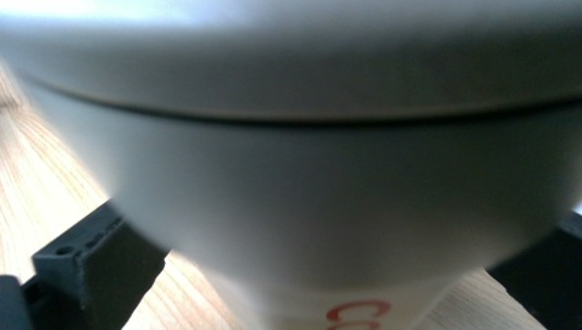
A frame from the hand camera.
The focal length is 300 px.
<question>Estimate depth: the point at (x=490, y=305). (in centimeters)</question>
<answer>13.5 cm</answer>
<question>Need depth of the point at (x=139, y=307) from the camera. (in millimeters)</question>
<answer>143 mm</answer>
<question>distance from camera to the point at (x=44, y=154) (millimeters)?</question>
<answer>227 mm</answer>
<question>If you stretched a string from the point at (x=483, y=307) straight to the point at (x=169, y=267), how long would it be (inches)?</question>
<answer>6.1 in</answer>
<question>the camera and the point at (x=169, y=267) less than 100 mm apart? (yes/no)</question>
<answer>No</answer>
